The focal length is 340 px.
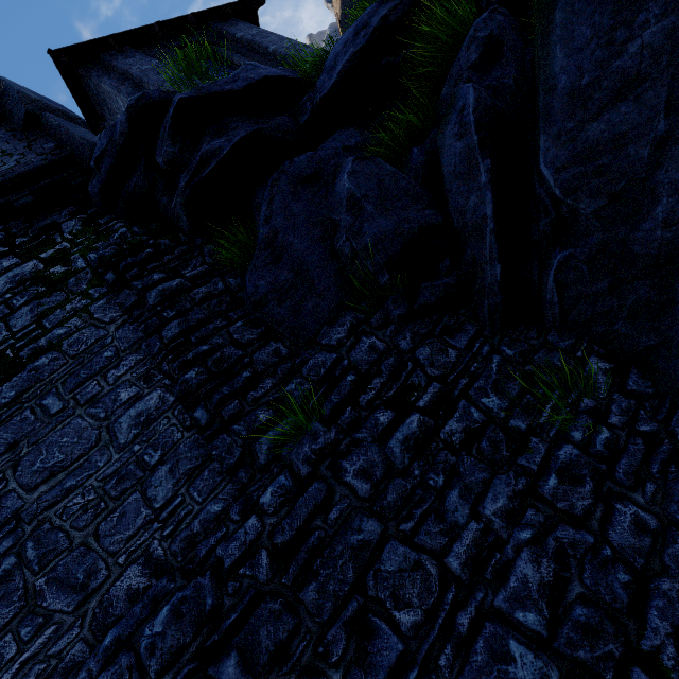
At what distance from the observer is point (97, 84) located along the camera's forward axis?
9.52 m

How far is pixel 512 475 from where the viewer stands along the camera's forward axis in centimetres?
346

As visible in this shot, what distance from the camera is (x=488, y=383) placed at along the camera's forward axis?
401 cm

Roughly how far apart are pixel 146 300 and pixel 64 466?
243cm

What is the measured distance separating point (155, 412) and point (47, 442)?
4.13 ft

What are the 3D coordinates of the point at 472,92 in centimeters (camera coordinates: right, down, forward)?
(163, -302, 415)

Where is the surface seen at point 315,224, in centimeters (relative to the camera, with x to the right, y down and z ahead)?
(-36, -175, 516)

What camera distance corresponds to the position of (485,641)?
2.81m

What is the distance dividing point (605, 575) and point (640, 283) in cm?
301

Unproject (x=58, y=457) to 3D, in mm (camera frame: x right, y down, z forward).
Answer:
(-3371, 1421, 4078)

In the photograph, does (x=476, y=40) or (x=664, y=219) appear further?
(x=476, y=40)

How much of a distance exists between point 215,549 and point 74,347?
11.6 ft

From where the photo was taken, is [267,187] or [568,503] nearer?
[568,503]

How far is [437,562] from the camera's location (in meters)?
3.17

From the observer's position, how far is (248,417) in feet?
13.8

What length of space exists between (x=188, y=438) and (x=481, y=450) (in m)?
3.46

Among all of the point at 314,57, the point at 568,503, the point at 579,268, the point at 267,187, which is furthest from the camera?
the point at 314,57

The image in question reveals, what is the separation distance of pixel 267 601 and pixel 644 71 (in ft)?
20.0

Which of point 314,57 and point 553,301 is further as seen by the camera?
point 314,57

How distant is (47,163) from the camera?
21.5ft

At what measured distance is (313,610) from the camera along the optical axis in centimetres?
305

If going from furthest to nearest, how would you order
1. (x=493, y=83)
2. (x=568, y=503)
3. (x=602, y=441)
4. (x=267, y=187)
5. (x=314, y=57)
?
1. (x=314, y=57)
2. (x=267, y=187)
3. (x=493, y=83)
4. (x=602, y=441)
5. (x=568, y=503)

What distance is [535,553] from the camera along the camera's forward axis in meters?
3.13
